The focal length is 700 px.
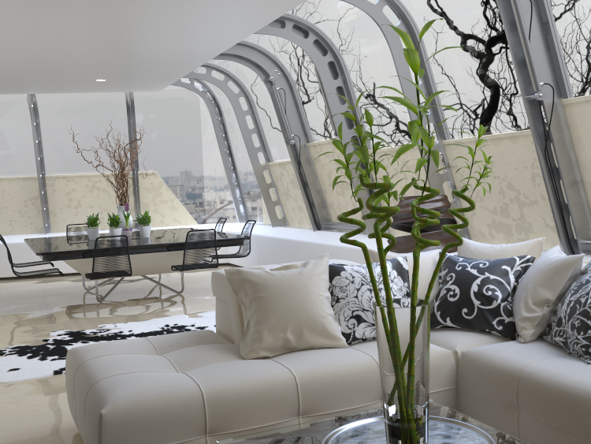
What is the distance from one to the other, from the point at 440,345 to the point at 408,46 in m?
1.94

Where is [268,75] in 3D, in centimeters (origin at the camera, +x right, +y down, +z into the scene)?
(-36, -195, 927)

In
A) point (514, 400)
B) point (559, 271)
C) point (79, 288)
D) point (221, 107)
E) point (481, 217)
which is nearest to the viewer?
point (514, 400)

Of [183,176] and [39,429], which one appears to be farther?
[183,176]

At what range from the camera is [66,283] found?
11015 millimetres

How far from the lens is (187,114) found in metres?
12.2

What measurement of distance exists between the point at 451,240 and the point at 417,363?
11.4 ft

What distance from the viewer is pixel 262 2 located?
5807 mm

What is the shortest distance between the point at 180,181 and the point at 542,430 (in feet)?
32.9

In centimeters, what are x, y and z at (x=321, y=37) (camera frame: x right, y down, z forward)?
(29, -209, 786)

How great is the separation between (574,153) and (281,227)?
5.99 meters

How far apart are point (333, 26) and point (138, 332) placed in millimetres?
3793

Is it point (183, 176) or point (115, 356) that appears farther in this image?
point (183, 176)

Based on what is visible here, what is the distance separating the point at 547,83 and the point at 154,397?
3.62 meters

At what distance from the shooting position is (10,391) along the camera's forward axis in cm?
504

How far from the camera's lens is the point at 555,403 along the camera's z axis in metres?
3.06

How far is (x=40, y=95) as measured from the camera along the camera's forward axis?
11.5m

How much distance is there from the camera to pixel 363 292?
394 centimetres

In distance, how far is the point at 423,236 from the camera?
567 cm

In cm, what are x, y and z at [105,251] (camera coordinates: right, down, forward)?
(-206, 31, 765)

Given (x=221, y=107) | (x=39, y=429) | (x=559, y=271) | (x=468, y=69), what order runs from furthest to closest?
1. (x=221, y=107)
2. (x=468, y=69)
3. (x=39, y=429)
4. (x=559, y=271)

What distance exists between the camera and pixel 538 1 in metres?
5.09

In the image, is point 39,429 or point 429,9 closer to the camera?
point 39,429
